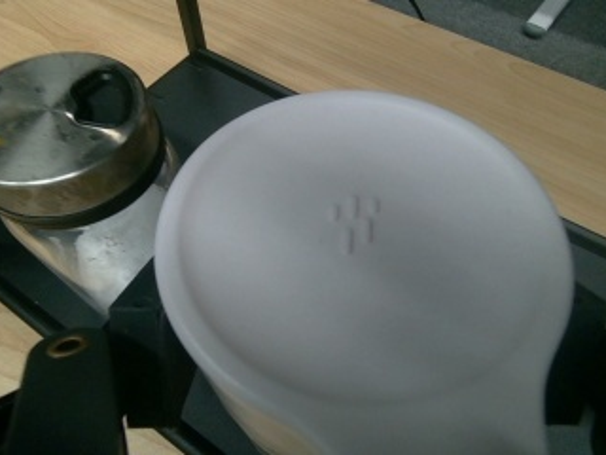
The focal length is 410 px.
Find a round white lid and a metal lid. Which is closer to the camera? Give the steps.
Round white lid: at (362, 253), depth: about 5.5 cm
Metal lid: at (52, 135), depth: about 11.0 cm
Comparison: 5.5 < 11.0
Closer to the camera: round white lid
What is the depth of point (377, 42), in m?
0.331
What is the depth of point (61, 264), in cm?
13.6
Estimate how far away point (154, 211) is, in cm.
13.4
